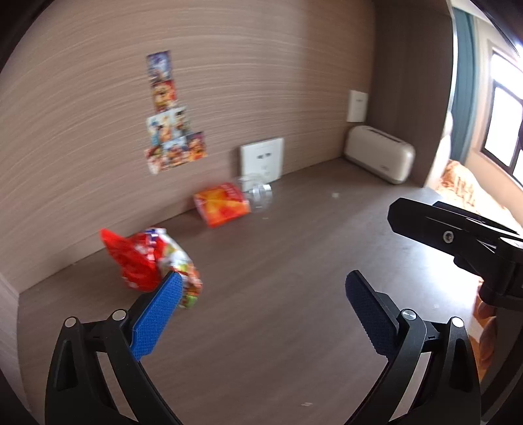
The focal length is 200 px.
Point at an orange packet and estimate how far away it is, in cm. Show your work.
Position in the image: (220, 204)
Opposite edges: (199, 213), (243, 194)
Size in pixels = √((243 - 199)² + (213 - 194)²) = 48 px
Real size ≈ 6.4 cm
Depth = focal length · real size / size in pixels = 200 · 6.4 / 48 = 26.7 cm
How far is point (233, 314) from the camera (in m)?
0.188
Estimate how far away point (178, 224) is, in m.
0.290
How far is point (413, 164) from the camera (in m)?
0.407
